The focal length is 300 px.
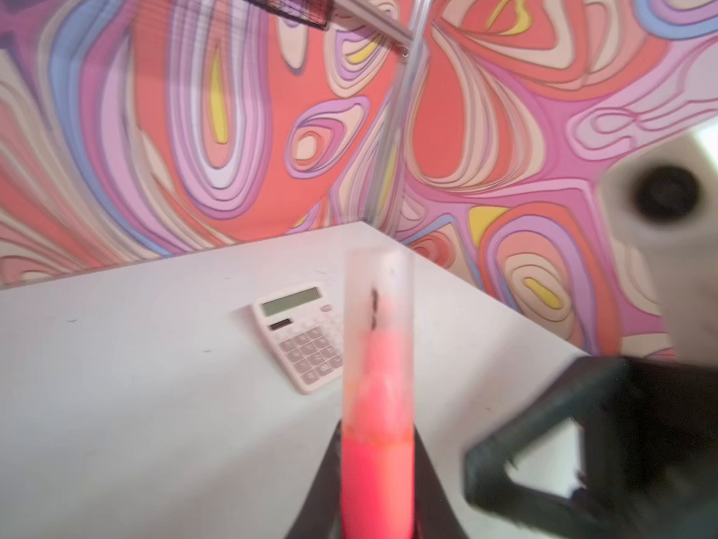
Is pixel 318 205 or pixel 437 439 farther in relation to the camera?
pixel 318 205

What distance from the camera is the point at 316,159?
0.72 meters

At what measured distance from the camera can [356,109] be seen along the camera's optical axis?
0.74 meters

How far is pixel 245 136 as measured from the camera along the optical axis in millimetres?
577

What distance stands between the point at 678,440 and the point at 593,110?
0.65 m

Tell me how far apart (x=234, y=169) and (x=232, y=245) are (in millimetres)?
148

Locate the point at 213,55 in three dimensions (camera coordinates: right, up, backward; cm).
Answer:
(-23.0, 31.8, -48.6)

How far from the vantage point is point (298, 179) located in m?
0.71

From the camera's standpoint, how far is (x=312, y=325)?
433mm

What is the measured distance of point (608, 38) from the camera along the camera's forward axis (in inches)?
20.13

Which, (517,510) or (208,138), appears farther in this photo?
(208,138)

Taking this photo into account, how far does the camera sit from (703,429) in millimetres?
94

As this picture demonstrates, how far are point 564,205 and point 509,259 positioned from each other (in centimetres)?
15.7

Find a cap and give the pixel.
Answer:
(377,299)

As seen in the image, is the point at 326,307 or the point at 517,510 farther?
the point at 326,307

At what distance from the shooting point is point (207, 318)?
0.43 m

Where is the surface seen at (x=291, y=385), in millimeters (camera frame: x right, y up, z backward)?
(-81, -131, -374)

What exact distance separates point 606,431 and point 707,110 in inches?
25.55
